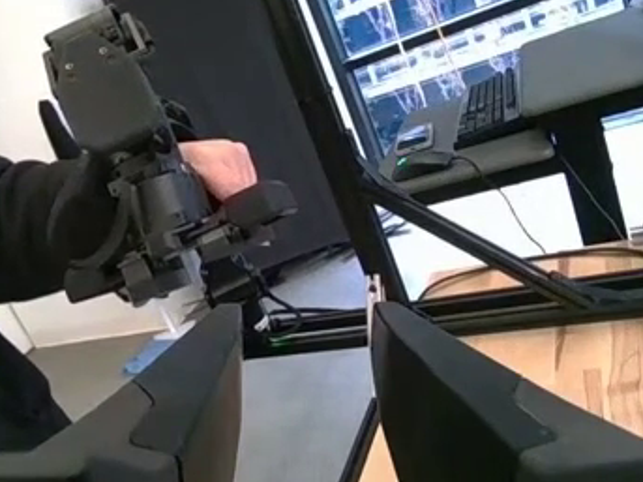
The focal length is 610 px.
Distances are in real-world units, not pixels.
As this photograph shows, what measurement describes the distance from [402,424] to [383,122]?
415.3 cm

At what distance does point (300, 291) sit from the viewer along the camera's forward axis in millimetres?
3269

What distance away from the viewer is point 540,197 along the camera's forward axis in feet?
3.899

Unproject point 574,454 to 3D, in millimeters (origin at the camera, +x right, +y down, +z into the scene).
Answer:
(24, 20, 61)

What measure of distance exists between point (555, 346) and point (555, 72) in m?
0.748

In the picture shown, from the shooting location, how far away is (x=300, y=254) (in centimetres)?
354.4

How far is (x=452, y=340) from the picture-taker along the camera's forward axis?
0.091 metres

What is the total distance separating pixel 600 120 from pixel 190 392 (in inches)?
45.96

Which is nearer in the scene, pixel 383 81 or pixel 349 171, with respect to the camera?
pixel 349 171

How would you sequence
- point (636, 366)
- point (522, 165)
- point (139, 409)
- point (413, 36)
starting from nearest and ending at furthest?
point (139, 409), point (636, 366), point (522, 165), point (413, 36)

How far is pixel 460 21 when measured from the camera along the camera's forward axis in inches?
146.09

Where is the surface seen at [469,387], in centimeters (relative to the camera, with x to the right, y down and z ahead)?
(1.7, 1.7, 7.5)

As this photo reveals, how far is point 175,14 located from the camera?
337.2 centimetres

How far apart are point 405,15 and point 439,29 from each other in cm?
22.7

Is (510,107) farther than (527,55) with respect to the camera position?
No

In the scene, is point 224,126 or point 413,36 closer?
point 224,126

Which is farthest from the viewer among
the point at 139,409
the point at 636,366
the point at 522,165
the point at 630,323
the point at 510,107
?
the point at 510,107

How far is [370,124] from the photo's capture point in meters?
4.103

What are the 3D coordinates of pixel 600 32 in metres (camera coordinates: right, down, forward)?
(0.621, -0.468, 1.409)

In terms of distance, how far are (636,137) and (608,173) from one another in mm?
90

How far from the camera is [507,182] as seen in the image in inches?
46.45

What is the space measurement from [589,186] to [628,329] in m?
0.515

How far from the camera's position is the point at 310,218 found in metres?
3.453
